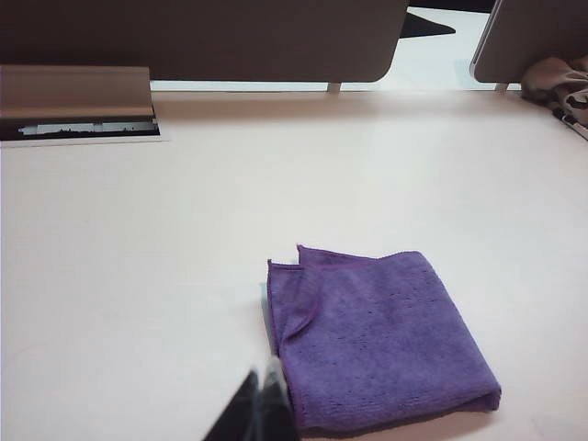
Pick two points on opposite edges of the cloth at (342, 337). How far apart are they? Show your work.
True size: about 15.8 cm
Edges: (272, 350), (461, 316)
Apparent size = sqrt((461 - 272)^2 + (350 - 316)^2) = 192 px
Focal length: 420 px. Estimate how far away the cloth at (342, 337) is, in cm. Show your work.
Depth = focal length * true size / apparent size = 420 * 15.8 / 192 = 34.6 cm
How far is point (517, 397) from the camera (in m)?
0.320
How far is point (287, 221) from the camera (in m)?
0.445
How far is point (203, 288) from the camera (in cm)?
35.8
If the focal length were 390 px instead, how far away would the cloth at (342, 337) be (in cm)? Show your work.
Depth = focal length * true size / apparent size = 390 * 15.8 / 192 = 32.1 cm
